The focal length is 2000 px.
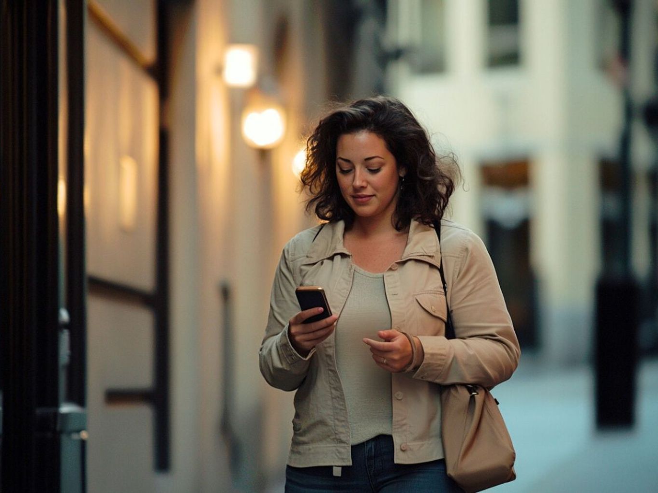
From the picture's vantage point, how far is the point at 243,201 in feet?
45.5

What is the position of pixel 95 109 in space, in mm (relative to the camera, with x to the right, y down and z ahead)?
(-997, -585, 8546)

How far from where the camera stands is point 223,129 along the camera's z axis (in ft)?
41.6

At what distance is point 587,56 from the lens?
145ft

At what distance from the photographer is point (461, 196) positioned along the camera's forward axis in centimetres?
4591

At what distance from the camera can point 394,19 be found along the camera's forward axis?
30.7 metres

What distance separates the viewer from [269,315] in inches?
228

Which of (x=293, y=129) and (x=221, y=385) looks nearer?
(x=221, y=385)

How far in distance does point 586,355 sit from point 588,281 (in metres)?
1.93

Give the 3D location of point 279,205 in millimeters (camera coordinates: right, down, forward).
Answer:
(-407, -339, 16440)

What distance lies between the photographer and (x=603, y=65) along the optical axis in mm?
45703

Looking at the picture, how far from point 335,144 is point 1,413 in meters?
1.33

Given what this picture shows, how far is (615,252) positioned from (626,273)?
2556cm

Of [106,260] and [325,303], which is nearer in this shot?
[325,303]

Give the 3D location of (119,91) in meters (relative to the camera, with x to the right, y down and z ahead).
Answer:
(-0.99, -0.73, 9.42)

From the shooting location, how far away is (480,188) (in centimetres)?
4510

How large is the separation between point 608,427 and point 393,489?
15423mm

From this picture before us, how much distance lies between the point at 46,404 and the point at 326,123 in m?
1.63

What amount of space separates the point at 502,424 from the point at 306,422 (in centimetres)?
54

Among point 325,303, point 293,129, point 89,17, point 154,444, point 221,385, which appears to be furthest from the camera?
point 293,129

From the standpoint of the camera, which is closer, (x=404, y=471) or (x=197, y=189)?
(x=404, y=471)

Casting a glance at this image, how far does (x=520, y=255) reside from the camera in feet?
145

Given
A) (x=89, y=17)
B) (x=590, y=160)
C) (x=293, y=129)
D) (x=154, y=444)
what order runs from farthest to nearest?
(x=590, y=160) → (x=293, y=129) → (x=154, y=444) → (x=89, y=17)
